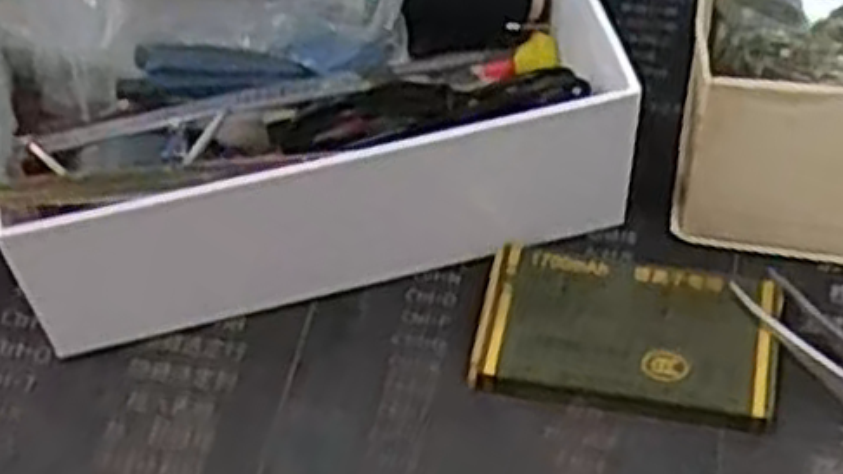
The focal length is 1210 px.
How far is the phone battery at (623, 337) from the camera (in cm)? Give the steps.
Opposite edges: (480, 313), (779, 353)
True size ~ 8.2 cm
Size in pixels = sqrt((779 - 480)**2 + (353 - 313)**2) = 302 px
Depth = focal length * true size / size in pixels = 1210 * 8.2 / 302 = 32.9 cm
